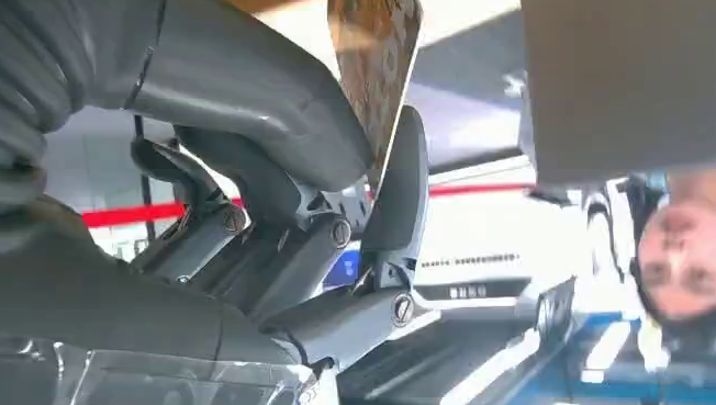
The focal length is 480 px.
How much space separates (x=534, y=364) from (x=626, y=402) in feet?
2.599

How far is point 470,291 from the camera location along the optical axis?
25.443ft

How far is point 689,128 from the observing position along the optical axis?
271 millimetres

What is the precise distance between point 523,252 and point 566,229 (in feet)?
2.396

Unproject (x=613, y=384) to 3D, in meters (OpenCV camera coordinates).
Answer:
(2.197, 1.570, 3.967)

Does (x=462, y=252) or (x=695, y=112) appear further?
(x=462, y=252)

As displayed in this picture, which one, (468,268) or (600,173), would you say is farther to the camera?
(468,268)

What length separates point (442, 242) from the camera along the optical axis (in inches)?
315.87

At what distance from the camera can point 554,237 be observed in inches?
278.46

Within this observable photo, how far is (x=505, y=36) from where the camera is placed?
2.729m

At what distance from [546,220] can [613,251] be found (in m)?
5.583

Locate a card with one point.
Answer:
(373,33)

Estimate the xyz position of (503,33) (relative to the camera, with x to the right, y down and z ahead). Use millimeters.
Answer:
(829, -961, 2677)

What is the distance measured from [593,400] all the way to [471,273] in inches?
147.93

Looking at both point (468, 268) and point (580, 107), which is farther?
point (468, 268)

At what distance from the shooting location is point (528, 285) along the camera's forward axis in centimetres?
727.2

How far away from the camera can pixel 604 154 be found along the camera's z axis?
293mm

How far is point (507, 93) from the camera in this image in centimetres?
395.2
